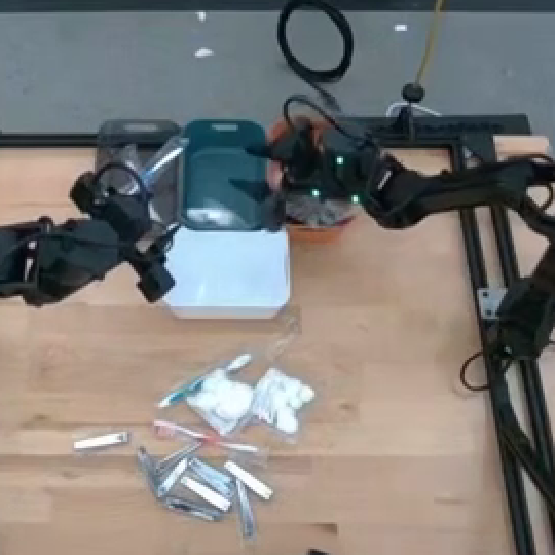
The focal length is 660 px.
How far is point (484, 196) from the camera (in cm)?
76.3
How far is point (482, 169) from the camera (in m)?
0.77
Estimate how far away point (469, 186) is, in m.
0.77
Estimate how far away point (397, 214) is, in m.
0.88
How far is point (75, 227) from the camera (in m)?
0.70
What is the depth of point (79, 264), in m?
0.68
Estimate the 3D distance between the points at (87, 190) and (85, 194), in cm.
0.7
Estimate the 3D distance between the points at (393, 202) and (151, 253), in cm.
32.5
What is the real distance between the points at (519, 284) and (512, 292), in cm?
1.6
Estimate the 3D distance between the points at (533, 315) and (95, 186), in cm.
60.8
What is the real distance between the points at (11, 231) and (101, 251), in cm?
11.7
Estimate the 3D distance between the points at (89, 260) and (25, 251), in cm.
10.1
